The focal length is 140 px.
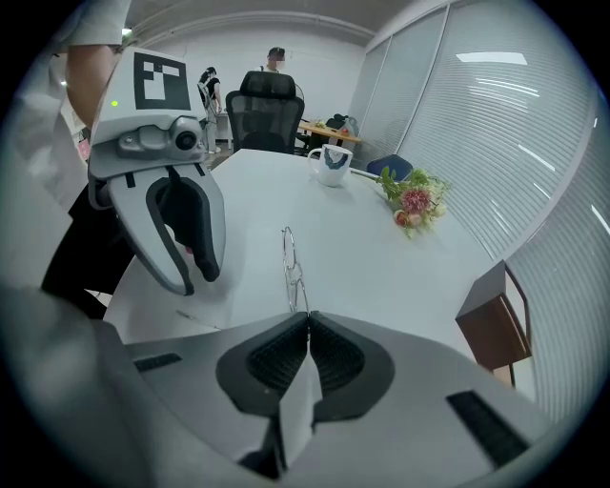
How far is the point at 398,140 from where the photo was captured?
3.084 ft

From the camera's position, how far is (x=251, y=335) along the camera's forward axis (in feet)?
0.208

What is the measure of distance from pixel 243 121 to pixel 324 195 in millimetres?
857

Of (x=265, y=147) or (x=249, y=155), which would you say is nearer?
(x=249, y=155)

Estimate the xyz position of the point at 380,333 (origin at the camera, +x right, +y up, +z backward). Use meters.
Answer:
(0.038, -0.048, -0.064)

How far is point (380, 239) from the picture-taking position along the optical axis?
258 millimetres

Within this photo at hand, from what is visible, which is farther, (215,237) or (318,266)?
(318,266)

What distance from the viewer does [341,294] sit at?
6.67 inches

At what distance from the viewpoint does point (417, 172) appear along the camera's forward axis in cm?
30.3

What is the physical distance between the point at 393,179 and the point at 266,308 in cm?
41.0

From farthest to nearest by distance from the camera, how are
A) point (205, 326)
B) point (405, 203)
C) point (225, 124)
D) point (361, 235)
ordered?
1. point (225, 124)
2. point (405, 203)
3. point (361, 235)
4. point (205, 326)

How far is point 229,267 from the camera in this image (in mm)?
165

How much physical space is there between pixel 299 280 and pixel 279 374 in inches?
4.41

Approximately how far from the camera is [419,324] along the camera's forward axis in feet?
0.506

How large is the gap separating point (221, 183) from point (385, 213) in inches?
15.40

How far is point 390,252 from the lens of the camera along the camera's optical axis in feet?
0.786

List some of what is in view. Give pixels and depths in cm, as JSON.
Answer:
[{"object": "lenses", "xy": [289, 265], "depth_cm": 18.4}]

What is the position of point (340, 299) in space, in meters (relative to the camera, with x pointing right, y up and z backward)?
(0.039, -0.070, -0.165)
